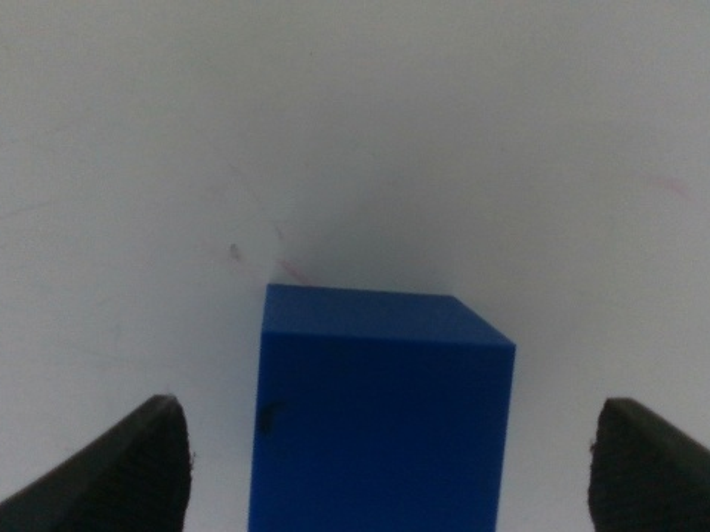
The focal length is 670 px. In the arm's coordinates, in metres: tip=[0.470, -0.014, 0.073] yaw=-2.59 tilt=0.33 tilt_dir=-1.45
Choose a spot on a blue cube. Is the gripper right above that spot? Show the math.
Blue cube: pixel (379, 407)
Spot straight below the gripper: (379, 435)
Gap right in the image ≈ 0.000 m
Gap up in the image ≈ 0.005 m
Image right, in the arm's axes = (cos(yaw), sin(yaw)) = (cos(-2.59), sin(-2.59)) = (-0.852, -0.524)
Image up, in the arm's axes = (-sin(yaw), cos(yaw)) = (0.524, -0.852)
Move = gap right × image right + gap up × image up = 0.000 × (-0.852, -0.524) + 0.005 × (0.524, -0.852) = (0.003, -0.004) m
Target = tip + move = (0.470, -0.014) + (0.003, -0.004) = (0.473, -0.018) m
Distance to move = √(0.003² + (-0.004)²) = 0.005 m
Lined up (within 0.02 m)? 0.005 < 0.02, so yes
